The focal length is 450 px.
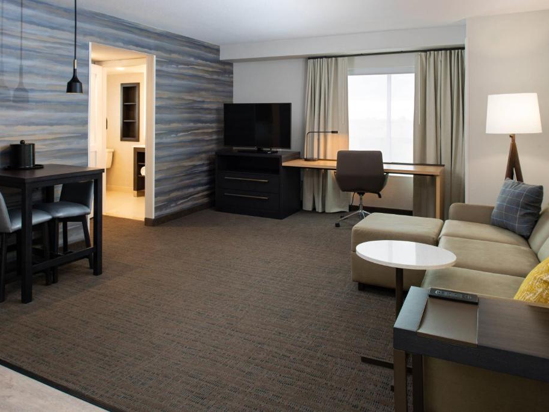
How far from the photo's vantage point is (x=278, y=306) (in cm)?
299

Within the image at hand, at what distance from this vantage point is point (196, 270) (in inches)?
146

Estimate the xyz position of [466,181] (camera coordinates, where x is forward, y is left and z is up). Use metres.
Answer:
(4.71, -2.02, 0.25)

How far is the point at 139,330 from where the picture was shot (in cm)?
260

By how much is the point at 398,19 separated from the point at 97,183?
3.48 metres

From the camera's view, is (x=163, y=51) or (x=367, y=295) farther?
(x=163, y=51)

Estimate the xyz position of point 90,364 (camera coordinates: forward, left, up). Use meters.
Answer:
(2.21, 0.92, -0.79)

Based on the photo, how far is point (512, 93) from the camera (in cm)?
416

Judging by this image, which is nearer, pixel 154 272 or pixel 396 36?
pixel 154 272

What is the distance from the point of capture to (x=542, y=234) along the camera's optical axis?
9.57 ft

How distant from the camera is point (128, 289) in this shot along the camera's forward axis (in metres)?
3.26

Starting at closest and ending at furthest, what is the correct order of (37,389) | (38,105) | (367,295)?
(37,389)
(367,295)
(38,105)

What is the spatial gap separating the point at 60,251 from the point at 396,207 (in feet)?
13.5

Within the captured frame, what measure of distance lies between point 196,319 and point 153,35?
367 cm

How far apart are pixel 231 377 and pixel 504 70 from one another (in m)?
4.04

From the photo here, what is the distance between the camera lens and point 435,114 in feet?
18.0

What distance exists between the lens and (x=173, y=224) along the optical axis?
5449 millimetres

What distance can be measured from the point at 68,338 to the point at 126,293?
0.71m

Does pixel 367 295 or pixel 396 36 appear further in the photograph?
pixel 396 36

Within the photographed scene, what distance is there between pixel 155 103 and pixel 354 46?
8.29 ft

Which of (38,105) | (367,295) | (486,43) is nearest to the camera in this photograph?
(367,295)

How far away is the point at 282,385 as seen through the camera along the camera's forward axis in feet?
6.79

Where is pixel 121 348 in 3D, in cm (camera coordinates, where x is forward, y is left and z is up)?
(239, 82, -77)
